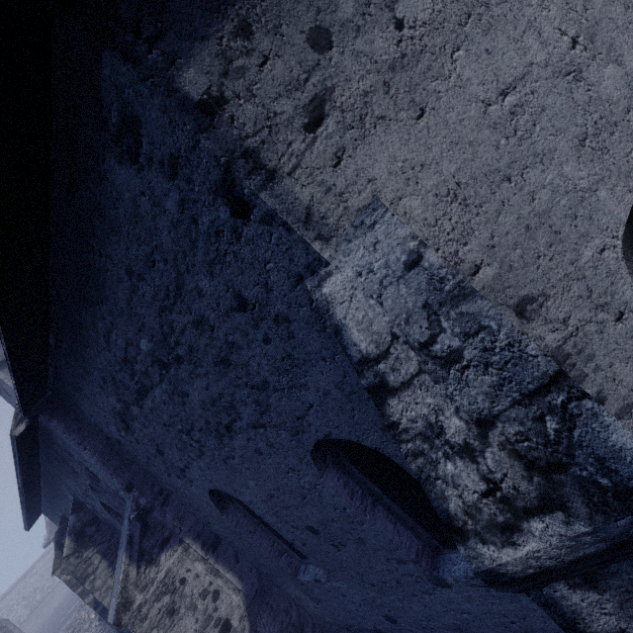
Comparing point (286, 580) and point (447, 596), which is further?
point (286, 580)

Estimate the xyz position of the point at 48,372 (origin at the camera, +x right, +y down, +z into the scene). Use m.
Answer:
(-4.33, 0.90, 5.12)

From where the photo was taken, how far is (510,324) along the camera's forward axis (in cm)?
120

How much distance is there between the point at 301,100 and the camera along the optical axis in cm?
189

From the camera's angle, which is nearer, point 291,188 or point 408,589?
point 291,188

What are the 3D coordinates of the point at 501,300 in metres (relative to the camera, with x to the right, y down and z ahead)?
(1.16, -0.10, 1.99)

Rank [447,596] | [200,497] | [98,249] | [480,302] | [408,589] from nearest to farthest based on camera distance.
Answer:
[480,302], [98,249], [447,596], [408,589], [200,497]

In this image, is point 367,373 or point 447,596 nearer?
point 367,373

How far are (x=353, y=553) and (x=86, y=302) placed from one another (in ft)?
14.0

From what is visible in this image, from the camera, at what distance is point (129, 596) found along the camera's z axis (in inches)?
192

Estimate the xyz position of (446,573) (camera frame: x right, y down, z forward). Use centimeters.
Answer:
(134, 265, 326)

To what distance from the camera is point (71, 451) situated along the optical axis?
5738 millimetres

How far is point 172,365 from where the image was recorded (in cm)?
337

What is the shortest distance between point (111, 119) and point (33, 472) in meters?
9.42

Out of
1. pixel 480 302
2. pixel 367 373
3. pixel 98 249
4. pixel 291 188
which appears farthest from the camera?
pixel 98 249

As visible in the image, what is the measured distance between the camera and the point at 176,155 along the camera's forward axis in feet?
6.58

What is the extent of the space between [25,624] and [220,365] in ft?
297

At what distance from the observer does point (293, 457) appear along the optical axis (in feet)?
10.8

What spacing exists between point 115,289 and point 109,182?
3.61 feet

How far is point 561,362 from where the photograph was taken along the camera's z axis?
2.02 meters

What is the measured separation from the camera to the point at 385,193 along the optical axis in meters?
1.93

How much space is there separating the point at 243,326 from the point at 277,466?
187cm

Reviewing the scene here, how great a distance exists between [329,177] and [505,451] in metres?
1.65
